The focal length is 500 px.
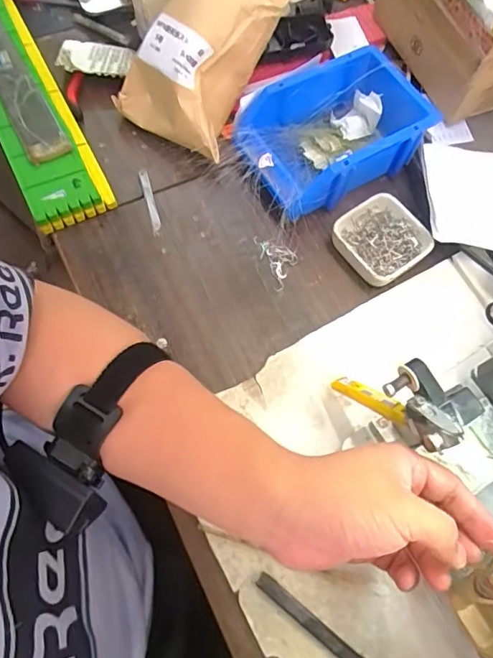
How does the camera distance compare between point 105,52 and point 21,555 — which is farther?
point 105,52

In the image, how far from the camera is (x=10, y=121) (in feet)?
1.706

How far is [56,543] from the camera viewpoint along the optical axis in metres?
0.359

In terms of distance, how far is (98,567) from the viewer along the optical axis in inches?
15.93

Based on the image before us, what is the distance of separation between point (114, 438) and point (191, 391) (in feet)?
0.184

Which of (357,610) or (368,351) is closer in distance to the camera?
(357,610)

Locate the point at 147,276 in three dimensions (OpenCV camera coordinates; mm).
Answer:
(-96, -52, 488)

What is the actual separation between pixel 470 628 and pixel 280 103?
18.21 inches

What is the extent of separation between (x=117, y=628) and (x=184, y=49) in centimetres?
50.8

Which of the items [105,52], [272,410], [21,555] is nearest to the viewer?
[21,555]

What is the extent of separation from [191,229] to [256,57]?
202 mm

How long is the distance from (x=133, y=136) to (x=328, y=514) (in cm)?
45.3

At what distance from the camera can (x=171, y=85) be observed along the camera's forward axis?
49.0 centimetres

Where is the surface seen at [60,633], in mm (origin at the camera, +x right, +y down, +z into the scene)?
(-117, 191, 338)

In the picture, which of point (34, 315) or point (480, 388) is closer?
point (34, 315)

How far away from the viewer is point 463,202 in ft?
1.704

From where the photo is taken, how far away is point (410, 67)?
23.13 inches

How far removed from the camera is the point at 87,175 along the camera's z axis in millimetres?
504

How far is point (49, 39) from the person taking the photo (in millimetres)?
603

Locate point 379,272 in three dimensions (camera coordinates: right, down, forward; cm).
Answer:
(13.1, -5.6, 48.1)

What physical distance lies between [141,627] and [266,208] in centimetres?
39.4

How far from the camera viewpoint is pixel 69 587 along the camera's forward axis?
36.3cm

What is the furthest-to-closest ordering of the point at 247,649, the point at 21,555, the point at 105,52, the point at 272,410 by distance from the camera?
the point at 105,52
the point at 272,410
the point at 247,649
the point at 21,555
